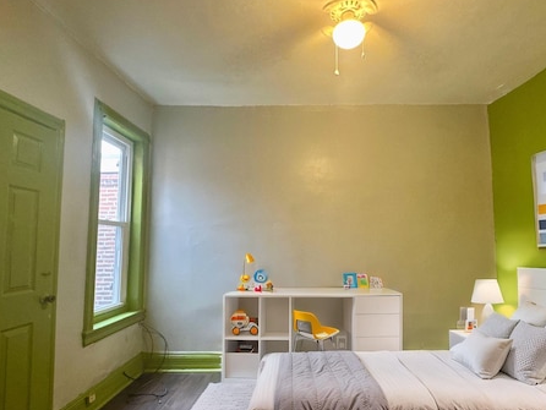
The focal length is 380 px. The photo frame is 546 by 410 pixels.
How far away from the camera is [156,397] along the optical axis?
318 centimetres

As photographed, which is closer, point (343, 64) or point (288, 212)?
point (343, 64)

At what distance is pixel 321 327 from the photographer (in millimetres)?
3253

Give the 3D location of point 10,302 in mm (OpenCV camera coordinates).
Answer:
(-1419, 538, 2174)

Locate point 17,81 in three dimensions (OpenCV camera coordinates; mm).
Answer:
(-1424, -689, 2300)

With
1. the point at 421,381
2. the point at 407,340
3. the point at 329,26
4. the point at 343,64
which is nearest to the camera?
the point at 421,381

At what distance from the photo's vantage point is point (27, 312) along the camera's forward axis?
2.29 metres

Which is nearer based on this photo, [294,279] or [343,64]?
[343,64]

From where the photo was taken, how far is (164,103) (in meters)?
4.08

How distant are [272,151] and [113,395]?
2.64 m

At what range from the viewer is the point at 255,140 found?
4025 millimetres

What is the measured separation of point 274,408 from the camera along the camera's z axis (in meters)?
1.94

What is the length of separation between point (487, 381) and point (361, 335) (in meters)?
1.26

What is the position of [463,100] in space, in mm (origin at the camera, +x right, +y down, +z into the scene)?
(1929, -1046, 3767)

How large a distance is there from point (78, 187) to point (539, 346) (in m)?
3.22

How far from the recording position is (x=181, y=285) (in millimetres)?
3906

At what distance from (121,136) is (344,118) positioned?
7.19 ft

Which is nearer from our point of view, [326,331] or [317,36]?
[317,36]

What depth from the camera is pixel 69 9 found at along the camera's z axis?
251cm

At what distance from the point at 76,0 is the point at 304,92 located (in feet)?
6.32

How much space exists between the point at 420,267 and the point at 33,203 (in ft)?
10.7

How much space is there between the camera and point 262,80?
3.42 m

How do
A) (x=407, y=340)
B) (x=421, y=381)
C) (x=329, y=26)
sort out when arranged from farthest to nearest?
(x=407, y=340)
(x=329, y=26)
(x=421, y=381)
